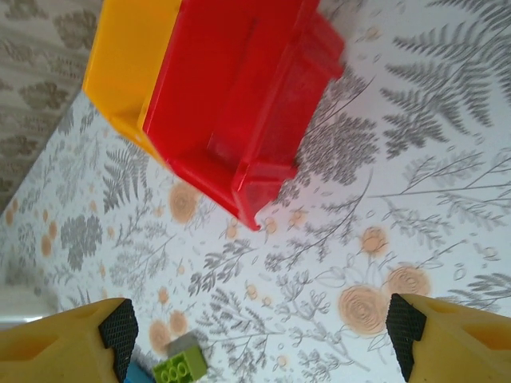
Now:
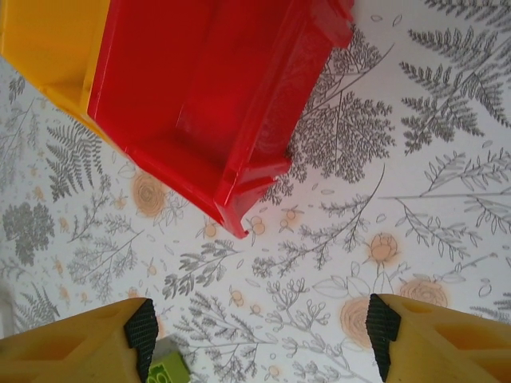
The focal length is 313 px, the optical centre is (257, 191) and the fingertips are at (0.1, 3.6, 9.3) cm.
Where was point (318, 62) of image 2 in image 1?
[317, 90]
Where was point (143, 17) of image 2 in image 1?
[188, 61]
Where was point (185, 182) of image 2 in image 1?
[211, 183]
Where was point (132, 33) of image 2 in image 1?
[179, 72]
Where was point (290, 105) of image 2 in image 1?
[293, 122]
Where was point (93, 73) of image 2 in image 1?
[149, 99]
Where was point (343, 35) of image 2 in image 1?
[336, 70]
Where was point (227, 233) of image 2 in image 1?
[243, 229]
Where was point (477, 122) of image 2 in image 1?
[442, 131]
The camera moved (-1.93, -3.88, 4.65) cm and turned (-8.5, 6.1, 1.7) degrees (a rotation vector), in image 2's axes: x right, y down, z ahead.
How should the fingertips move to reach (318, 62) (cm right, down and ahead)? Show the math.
Match in image 1: (317, 90)
Lens distortion: small
With the camera's turn undone = (317, 90) rotated by (8.5, -6.1, -1.7) degrees = (282, 36)
Disparity in x = 282 - 318 = -36 px
Pixels from centre = 282 - 257 = 25 px
Depth = (focal length · move right - pixels from centre · move ahead) / disparity = (313 · (-1.93) - 25 · 4.65) / (-36) = (-604.09 - 116.25) / (-36) = -720.34 / (-36) = 20.0 cm
Right of the camera = (x - centre x) · depth / focal length = (318 - 257) · 20.0 / 313 = 3.9 cm
Down from the camera = (y - centre y) · depth / focal length = (62 - 191) · 20.0 / 313 = -8.2 cm
Offset = (right, down, depth) - fingertips = (3.9, -8.2, 20.0) - (0.1, 3.6, 9.3) = (3.8, -11.8, 10.7) cm
Would closing now pinch that exact spot? no
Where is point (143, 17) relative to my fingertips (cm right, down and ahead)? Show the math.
Match in image 1: (188, 61)
Lens distortion: small, but the parallax is too slight for a reliable depth
Depth ≈ 19.8 cm
Right of the camera ≈ -7.3 cm
Down from the camera ≈ -11.2 cm
Offset = (right, down, depth) - fingertips = (-7.3, -11.2, 19.8) - (0.1, 3.6, 9.3) = (-7.4, -14.8, 10.5) cm
Would closing now pinch that exact spot? no
